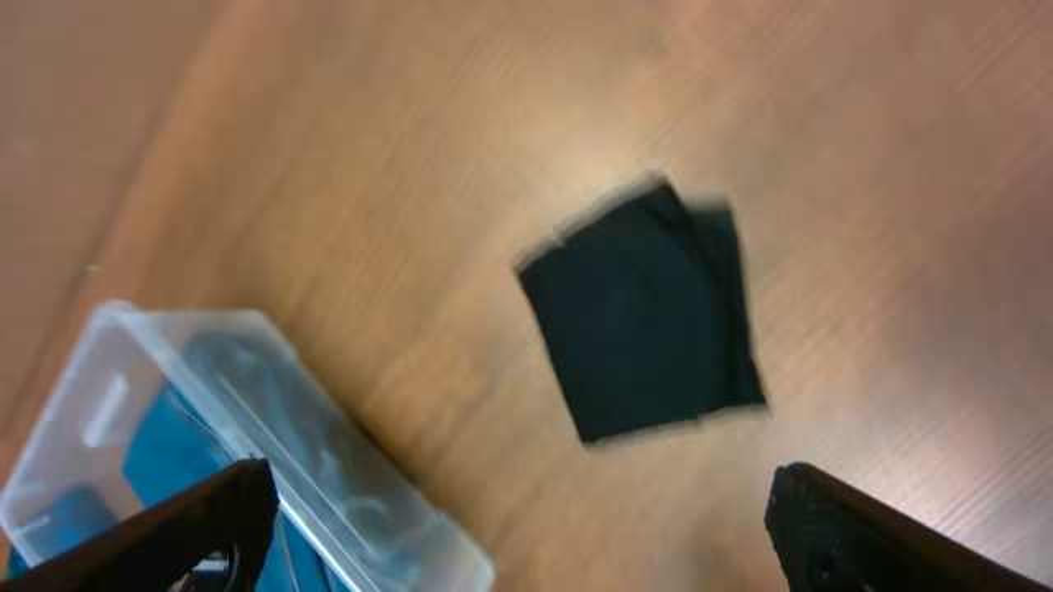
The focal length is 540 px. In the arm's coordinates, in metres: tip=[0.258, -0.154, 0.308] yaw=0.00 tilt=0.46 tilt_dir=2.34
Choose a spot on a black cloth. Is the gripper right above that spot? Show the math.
Black cloth: at (634, 290)
Where the gripper would land: (662, 301)
Error right in the picture ≈ -0.021 m
Error up in the picture ≈ 0.007 m
Picture right, in the arm's axes = (cos(yaw), sin(yaw)) = (cos(0.00), sin(0.00)) = (1.000, 0.000)
Picture up, in the arm's axes = (-sin(yaw), cos(yaw)) = (0.000, 1.000)
Move = error right × picture right + error up × picture up = -0.021 × (1.000, 0.000) + 0.007 × (0.000, 1.000) = (-0.021, 0.007) m
Goal = tip + move = (0.258, -0.154) + (-0.021, 0.007) = (0.237, -0.147) m
Length of the move = √((-0.021)² + 0.007²) = 0.022 m
Lined up (within 0.02 m)? 0.022 ≥ 0.02, so no
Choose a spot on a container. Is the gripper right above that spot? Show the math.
Container: at (214, 356)
Where the gripper would land: (662, 301)
Error right in the picture ≈ -0.344 m
Error up in the picture ≈ -0.052 m
Picture right, in the arm's axes = (cos(yaw), sin(yaw)) = (cos(0.00), sin(0.00)) = (1.000, 0.000)
Picture up, in the arm's axes = (-sin(yaw), cos(yaw)) = (0.000, 1.000)
Move = error right × picture right + error up × picture up = -0.344 × (1.000, 0.000) + (-0.052) × (0.000, 1.000) = (-0.344, -0.052) m
Goal = tip + move = (0.258, -0.154) + (-0.344, -0.052) = (-0.086, -0.206) m
Length of the move = √((-0.344)² + (-0.052)²) = 0.348 m
Lined up (within 0.02 m)? 0.348 ≥ 0.02, so no
